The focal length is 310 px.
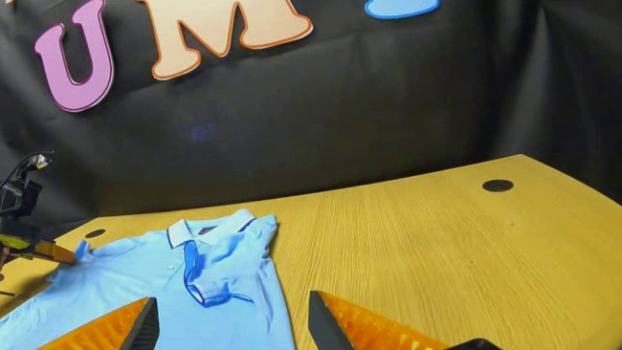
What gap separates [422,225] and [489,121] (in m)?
0.371

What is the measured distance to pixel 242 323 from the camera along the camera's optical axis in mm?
253

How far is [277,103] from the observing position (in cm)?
59.3

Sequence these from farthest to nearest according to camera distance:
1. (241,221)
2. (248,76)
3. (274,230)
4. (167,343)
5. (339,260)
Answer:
(248,76) > (241,221) > (274,230) > (339,260) > (167,343)

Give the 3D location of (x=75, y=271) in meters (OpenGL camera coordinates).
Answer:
(-0.378, -0.191, -0.374)

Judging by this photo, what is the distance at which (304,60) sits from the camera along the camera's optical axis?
1.848 feet

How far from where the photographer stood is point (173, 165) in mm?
648

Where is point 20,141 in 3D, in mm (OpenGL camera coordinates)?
(-866, 120, -612)

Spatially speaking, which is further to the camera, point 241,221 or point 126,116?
point 126,116

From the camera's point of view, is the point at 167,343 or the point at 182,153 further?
the point at 182,153

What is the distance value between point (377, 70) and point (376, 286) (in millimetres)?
447

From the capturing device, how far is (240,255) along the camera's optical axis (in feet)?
1.218

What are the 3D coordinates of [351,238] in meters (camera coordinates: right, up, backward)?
(0.057, -0.094, -0.398)

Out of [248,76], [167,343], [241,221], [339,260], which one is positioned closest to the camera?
[167,343]

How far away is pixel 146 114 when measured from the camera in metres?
0.606

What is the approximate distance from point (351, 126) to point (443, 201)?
0.249 metres

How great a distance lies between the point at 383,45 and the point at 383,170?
284 millimetres

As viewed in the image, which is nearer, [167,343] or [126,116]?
[167,343]

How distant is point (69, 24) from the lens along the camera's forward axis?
521 mm

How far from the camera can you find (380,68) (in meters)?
0.557

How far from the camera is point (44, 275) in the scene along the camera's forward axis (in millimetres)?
350

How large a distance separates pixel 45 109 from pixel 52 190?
285 millimetres

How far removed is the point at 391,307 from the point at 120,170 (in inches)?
27.32
